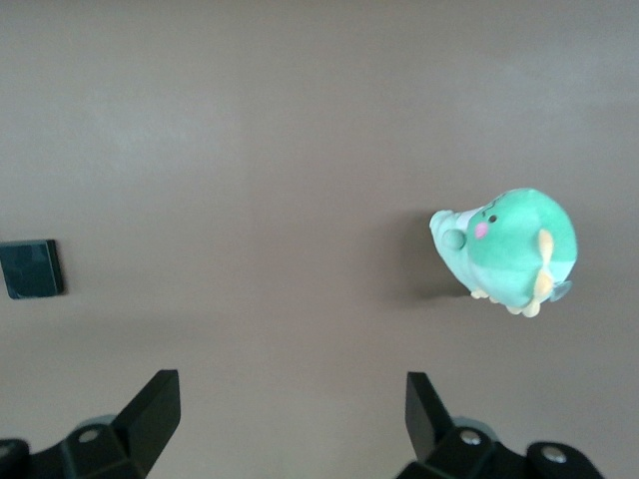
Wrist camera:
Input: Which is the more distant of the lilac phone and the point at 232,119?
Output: not visible
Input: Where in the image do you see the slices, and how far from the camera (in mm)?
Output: not visible
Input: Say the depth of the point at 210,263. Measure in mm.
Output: about 562 mm
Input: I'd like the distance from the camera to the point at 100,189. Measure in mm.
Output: about 544 mm
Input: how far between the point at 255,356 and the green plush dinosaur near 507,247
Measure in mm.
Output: about 390 mm
